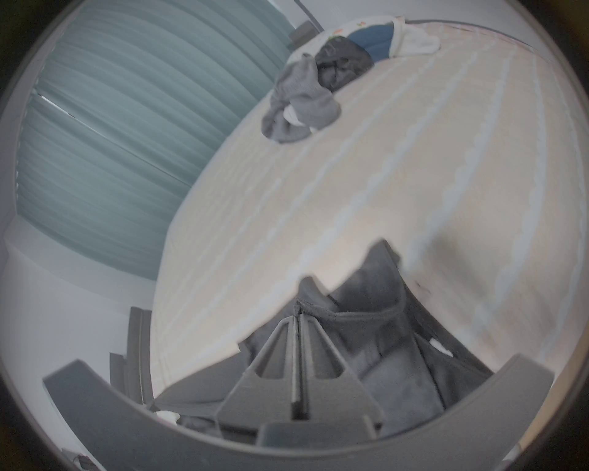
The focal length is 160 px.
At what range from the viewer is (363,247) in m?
0.144

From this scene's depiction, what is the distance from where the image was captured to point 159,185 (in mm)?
1186

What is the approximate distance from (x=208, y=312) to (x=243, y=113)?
58.54 inches

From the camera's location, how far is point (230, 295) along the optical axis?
0.807 feet

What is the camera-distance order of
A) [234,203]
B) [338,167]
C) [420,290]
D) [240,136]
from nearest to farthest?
[420,290] → [338,167] → [234,203] → [240,136]

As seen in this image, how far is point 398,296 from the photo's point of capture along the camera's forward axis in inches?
4.13

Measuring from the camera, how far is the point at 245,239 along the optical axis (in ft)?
0.899

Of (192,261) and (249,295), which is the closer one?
(249,295)

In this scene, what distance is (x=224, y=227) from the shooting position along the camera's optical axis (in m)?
0.352

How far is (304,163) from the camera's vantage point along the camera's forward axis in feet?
0.817

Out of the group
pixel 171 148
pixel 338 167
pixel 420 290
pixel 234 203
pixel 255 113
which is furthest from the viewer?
pixel 171 148

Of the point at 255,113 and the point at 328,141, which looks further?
the point at 255,113

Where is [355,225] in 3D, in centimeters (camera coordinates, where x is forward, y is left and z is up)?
(15.7, -6.3, 1.1)

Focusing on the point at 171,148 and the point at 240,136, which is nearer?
the point at 240,136

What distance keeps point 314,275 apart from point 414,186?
0.137 meters

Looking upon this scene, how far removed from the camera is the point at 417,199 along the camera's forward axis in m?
0.124

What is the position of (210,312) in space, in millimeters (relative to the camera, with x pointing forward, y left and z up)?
(267, 160, -146)

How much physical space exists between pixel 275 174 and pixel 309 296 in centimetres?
23.5

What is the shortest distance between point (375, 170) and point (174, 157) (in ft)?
5.255

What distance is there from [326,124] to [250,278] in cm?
29.2

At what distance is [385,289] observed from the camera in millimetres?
115

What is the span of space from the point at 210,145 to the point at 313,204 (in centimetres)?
145.2

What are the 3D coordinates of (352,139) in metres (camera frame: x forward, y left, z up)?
(0.202, -0.085, 0.141)
